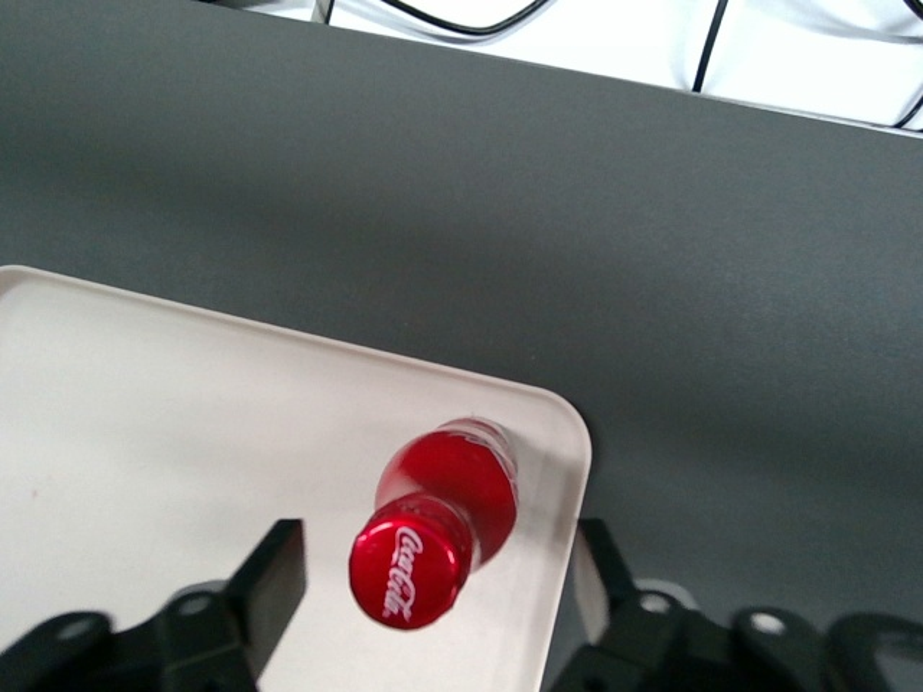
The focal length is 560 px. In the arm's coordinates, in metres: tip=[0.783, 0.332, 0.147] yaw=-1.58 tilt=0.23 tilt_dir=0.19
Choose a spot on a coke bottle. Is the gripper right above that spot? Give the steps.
Coke bottle: pixel (440, 519)
Where the gripper would land: (433, 537)
Gap right in the image: about 0.005 m
Gap up in the image: about 0.009 m
Image right, in the arm's axes = (cos(yaw), sin(yaw)) = (cos(-1.58), sin(-1.58)) = (-0.009, -1.000)
Image up, in the arm's axes = (-sin(yaw), cos(yaw)) = (1.000, -0.009)
Move = gap right * image right + gap up * image up = 0.005 * (-0.009, -1.000) + 0.009 * (1.000, -0.009) = (0.009, -0.005) m
New position = tip + move = (0.783, 0.332) + (0.009, -0.005) = (0.792, 0.327) m
Distance to move = sqrt(0.009^2 + (-0.005)^2) = 0.010 m
Lined up (within 0.02 m)? 0.010 < 0.02, so yes
